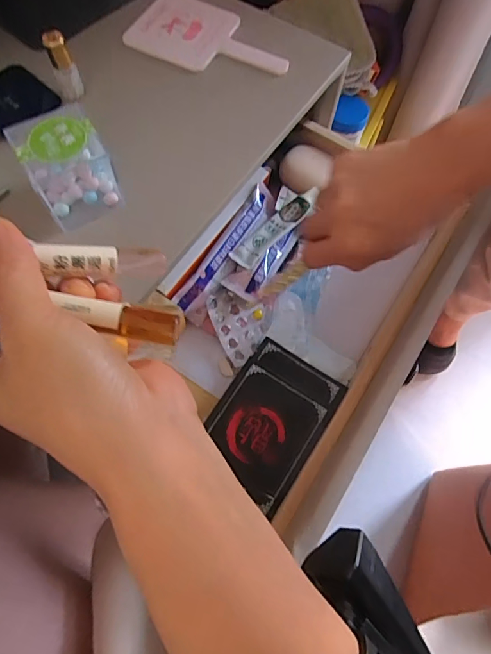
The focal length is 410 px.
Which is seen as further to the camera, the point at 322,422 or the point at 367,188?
the point at 322,422

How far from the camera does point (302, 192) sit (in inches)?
17.38

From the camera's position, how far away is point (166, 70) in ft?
1.346

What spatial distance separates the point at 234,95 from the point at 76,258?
315 millimetres

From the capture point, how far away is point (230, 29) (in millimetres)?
405

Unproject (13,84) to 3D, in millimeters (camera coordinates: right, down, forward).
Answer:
(-211, -220, 376)

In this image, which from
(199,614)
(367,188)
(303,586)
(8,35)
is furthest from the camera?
(8,35)

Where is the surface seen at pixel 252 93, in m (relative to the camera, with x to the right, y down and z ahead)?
(0.007, -0.232, 0.413)

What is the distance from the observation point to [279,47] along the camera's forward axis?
401 millimetres

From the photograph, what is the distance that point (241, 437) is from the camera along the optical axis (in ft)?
1.152

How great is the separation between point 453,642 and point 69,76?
51.2cm

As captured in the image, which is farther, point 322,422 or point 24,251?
point 322,422

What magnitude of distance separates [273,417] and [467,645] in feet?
0.645

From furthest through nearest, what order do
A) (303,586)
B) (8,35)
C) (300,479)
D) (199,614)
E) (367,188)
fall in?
1. (8,35)
2. (300,479)
3. (367,188)
4. (303,586)
5. (199,614)

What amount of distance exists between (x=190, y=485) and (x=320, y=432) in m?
0.227

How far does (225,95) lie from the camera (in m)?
0.421

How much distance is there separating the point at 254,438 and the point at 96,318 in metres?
0.216

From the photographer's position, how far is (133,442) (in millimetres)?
138

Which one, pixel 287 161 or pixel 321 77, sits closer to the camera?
pixel 321 77

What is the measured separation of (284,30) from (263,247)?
217 mm

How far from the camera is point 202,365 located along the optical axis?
0.414m

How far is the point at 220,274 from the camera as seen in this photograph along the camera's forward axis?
0.412 m

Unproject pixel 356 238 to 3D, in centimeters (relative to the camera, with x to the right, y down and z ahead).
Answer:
(7.2, -5.7, 26.9)
